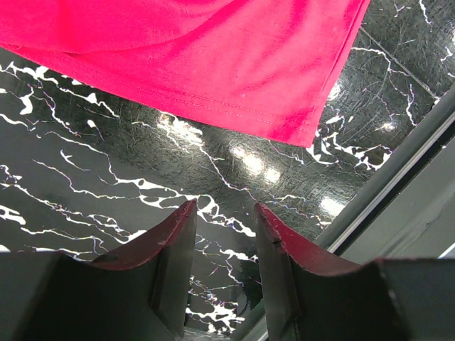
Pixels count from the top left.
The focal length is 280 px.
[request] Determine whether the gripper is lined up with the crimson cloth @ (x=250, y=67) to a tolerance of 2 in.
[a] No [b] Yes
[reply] [b]
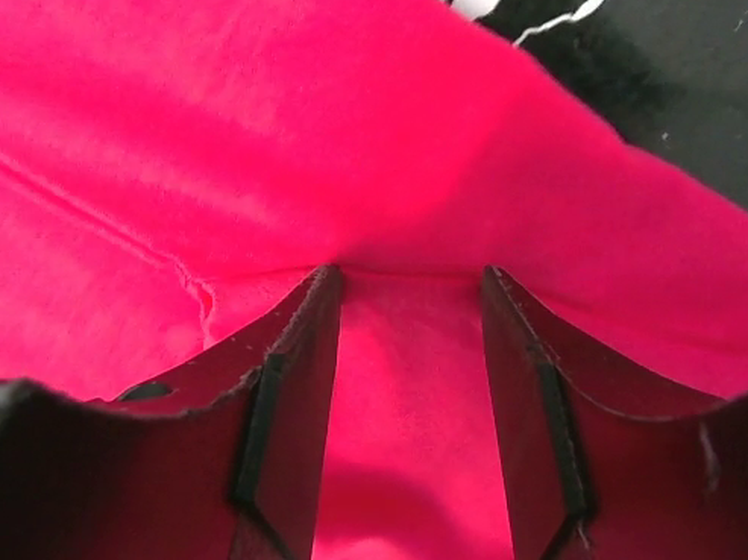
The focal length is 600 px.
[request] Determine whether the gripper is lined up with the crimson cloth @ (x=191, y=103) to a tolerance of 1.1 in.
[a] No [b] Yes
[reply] [a]
